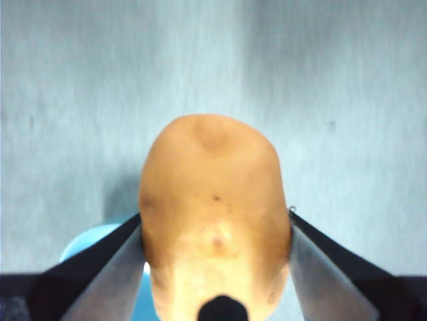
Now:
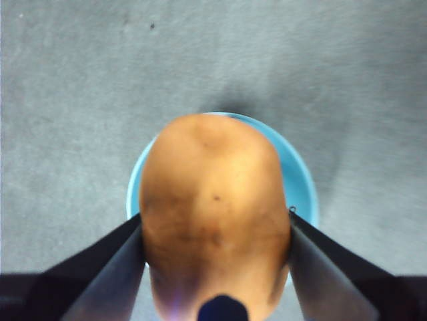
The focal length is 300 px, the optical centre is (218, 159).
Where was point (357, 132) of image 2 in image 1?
hidden
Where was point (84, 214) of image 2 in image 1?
hidden
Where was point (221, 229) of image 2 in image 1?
moved
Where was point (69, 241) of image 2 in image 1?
hidden
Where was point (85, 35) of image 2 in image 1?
out of view
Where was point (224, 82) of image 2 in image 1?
[122, 165]
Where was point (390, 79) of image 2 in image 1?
hidden
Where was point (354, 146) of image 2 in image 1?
hidden
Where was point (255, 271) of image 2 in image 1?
moved
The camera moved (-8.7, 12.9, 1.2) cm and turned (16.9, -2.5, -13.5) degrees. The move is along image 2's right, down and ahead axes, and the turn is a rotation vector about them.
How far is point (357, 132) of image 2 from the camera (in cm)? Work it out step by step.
Same point in image 1: hidden, so can't triangulate
Depth ≈ 23.2 cm
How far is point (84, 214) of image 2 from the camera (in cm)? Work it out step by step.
Same point in image 1: hidden, so can't triangulate
Depth ≈ 27.2 cm
